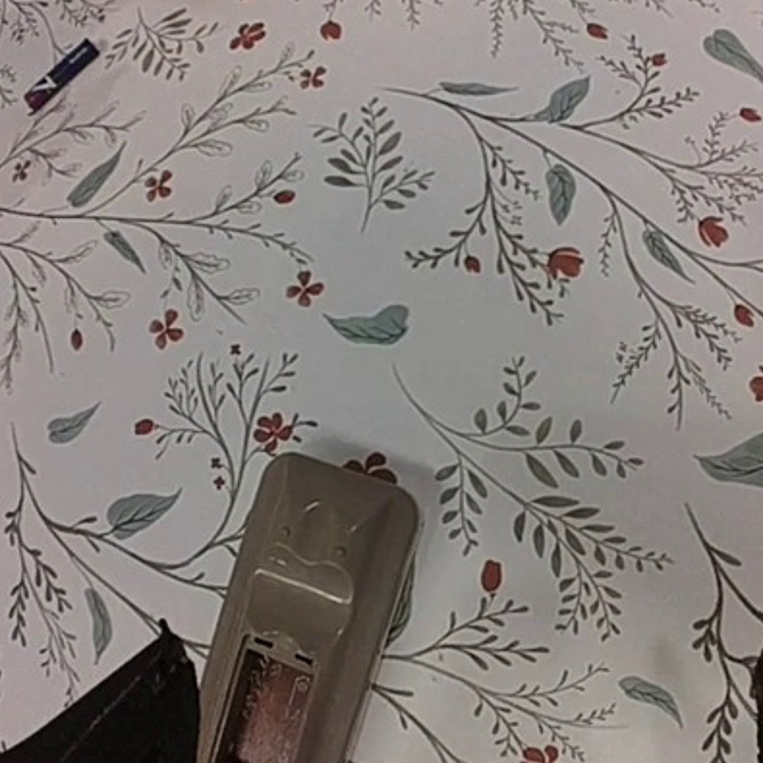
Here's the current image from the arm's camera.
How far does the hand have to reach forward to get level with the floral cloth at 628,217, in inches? ~6 inches
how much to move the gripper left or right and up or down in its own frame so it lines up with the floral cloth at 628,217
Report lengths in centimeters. 5 centimeters right / 3 centimeters up
